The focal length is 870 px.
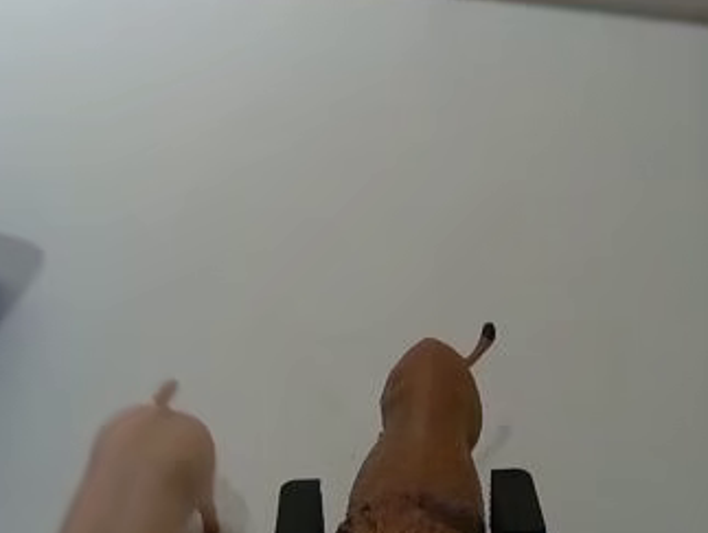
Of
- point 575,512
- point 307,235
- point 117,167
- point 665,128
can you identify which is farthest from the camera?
point 665,128

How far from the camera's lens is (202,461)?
21.5cm

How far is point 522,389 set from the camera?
282 mm

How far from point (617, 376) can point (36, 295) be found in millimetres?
205

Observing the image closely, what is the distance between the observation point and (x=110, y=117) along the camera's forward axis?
0.396 meters

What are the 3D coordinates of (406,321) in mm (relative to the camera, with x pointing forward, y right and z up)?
(305, 19, -19)

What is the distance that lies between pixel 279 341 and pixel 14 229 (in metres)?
0.121

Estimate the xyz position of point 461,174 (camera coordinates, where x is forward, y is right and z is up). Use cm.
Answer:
(36.7, 4.6, 3.9)

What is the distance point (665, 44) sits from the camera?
0.453 m

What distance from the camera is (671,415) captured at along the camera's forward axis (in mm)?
273

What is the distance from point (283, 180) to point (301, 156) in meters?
0.018

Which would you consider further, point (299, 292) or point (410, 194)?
point (410, 194)

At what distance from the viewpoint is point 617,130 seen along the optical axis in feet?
1.290

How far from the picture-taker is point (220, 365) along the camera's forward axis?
0.289 metres

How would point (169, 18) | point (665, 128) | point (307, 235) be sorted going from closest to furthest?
point (307, 235)
point (665, 128)
point (169, 18)

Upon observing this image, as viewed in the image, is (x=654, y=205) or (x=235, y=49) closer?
(x=654, y=205)

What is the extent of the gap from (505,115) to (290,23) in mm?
133

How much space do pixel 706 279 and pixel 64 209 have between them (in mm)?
251

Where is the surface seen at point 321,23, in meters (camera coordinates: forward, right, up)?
(0.461, -0.017, 0.129)

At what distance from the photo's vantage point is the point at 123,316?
0.304 metres

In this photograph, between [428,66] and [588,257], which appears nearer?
[588,257]

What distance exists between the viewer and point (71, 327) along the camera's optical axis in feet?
0.986

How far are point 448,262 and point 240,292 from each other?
79 millimetres
